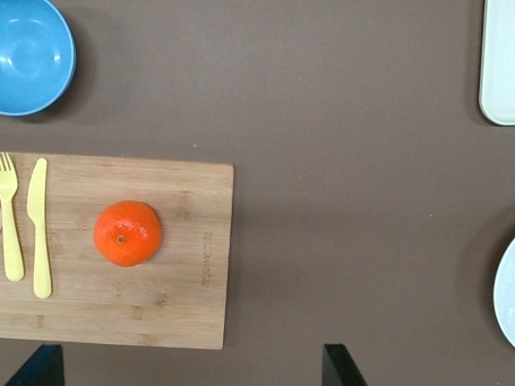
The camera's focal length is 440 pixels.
* **left-right and up-down from the gripper axis to the yellow knife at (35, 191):** 21.5 centimeters to the left, 2.6 centimeters up
* **fingers to the yellow knife forward along the gripper's pointing direction:** 36.6 centimeters
* **the orange at (126, 234) offset from the fingertips along pointing direction:** 31.6 centimeters
* **lateral move to align with the orange at (126, 234):** 9.5 centimeters to the left
* **end effector to the cutting board at (166, 301) axial:** 38.1 centimeters
